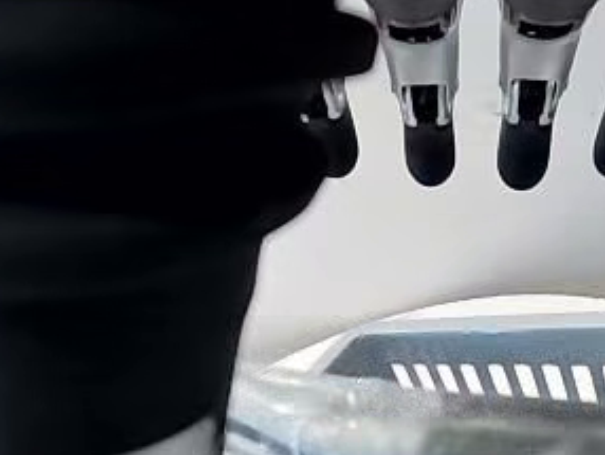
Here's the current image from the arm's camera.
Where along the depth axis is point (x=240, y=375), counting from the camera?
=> 12.4 cm.
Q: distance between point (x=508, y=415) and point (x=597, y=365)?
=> 24.4 cm.
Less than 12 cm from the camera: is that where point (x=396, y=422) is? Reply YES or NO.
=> YES.
